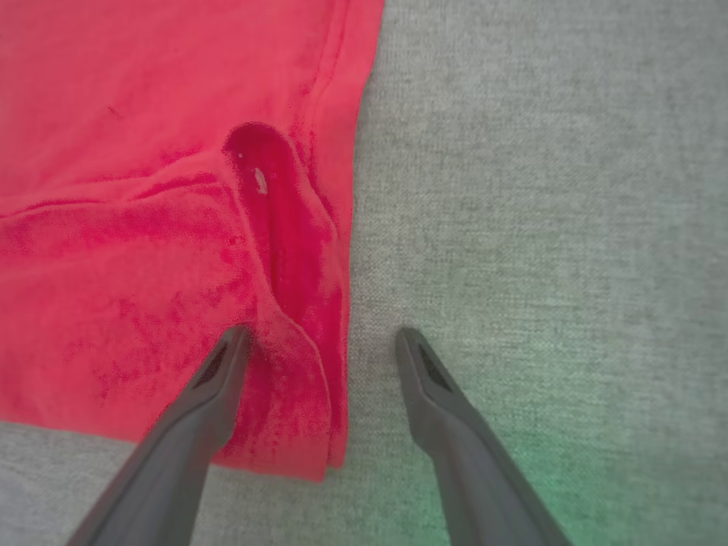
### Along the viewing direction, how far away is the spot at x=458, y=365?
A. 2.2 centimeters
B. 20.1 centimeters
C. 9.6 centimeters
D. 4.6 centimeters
C

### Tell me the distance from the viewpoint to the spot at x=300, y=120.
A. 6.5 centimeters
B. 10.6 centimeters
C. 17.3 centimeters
B

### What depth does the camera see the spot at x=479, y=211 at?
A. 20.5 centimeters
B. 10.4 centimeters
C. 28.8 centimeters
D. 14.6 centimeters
B

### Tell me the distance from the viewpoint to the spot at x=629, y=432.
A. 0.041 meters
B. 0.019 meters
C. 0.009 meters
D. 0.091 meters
D

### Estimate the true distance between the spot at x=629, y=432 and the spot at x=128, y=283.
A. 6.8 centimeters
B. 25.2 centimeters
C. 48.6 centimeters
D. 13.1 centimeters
D

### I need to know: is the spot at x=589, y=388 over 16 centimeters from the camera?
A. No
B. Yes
A

